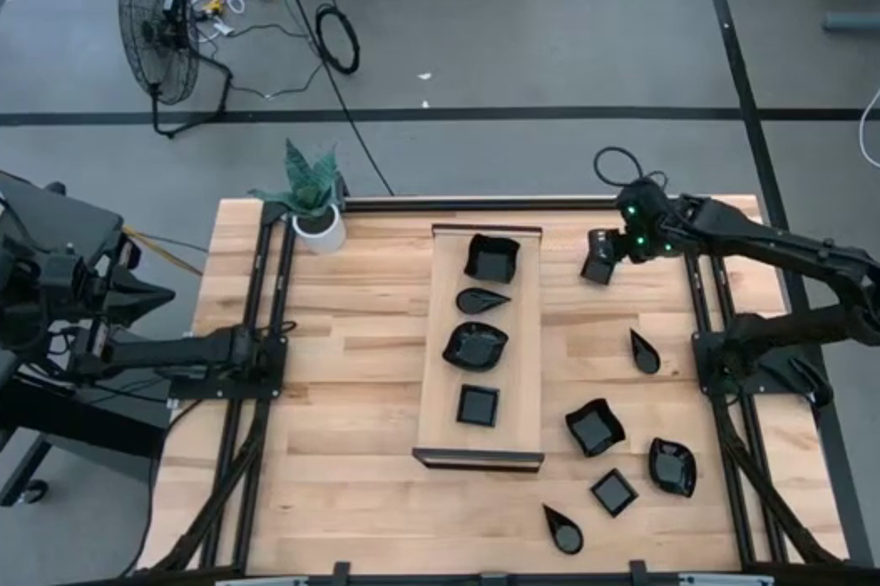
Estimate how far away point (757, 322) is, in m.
0.90
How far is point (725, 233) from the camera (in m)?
0.74
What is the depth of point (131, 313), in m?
0.71
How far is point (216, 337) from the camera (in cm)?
91.2
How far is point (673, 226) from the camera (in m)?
0.79
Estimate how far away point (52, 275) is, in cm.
63.1
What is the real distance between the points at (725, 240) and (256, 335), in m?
0.78
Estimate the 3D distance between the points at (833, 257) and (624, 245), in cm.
31.8
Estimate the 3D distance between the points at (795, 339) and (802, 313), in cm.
4.0
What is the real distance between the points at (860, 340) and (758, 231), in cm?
19.6
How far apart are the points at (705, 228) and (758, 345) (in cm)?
27.1
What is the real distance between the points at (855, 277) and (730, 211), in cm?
17.5
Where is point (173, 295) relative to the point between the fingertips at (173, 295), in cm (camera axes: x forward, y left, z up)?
0.1, 0.0, 0.0
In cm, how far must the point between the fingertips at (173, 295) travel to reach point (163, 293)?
1.2
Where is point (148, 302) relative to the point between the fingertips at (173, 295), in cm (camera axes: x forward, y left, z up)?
-1.6, 2.4, -0.8
